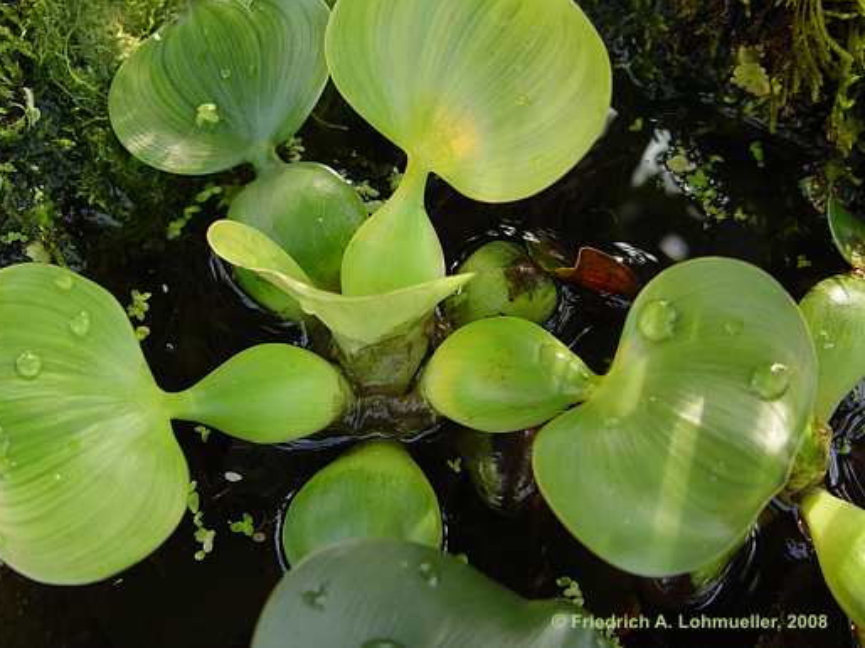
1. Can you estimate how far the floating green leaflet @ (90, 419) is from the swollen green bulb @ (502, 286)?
0.110 m.
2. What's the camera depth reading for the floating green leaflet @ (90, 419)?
0.346 m.
